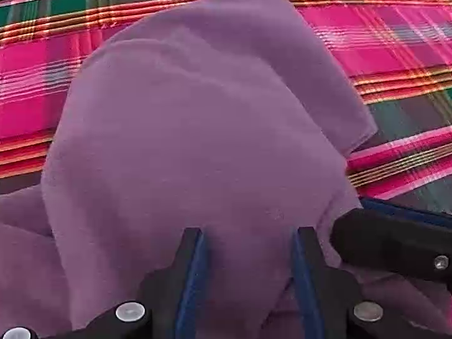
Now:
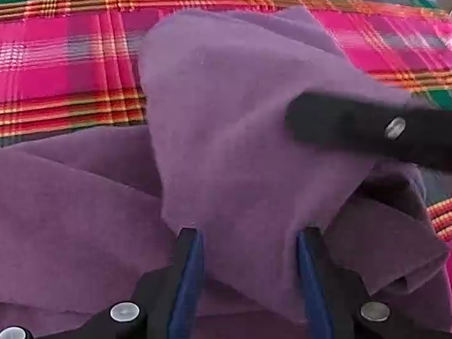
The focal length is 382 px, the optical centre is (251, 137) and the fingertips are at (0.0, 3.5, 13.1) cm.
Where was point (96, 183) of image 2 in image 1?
[58, 248]
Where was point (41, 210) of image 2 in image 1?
[9, 275]
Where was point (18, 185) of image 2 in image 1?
out of view
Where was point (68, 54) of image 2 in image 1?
[45, 83]
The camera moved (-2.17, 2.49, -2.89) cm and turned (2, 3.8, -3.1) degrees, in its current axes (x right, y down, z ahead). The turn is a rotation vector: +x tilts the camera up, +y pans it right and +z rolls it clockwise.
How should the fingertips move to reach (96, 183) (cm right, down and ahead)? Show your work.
Same point in image 1: (58, 248)
Lens distortion: too large to triangulate
Depth by eye ≈ 16.0 cm
Right of the camera ≈ -7.0 cm
Down from the camera ≈ 2.0 cm
Offset = (right, down, depth) - fingertips = (-7.0, 2.0, 16.0) - (0.0, 3.5, 13.1) = (-7.0, -1.5, 2.9) cm
Between the fingers? no
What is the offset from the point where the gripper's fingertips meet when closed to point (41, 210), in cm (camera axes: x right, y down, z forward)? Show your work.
Same point in image 1: (9, 275)
Lens distortion: too large to triangulate
Depth by eye ≈ 14.6 cm
Right of the camera ≈ -9.1 cm
Down from the camera ≈ 3.2 cm
Offset = (right, down, depth) - fingertips = (-9.1, 3.2, 14.6) - (0.0, 3.5, 13.1) = (-9.1, -0.3, 1.5) cm
Between the fingers? no
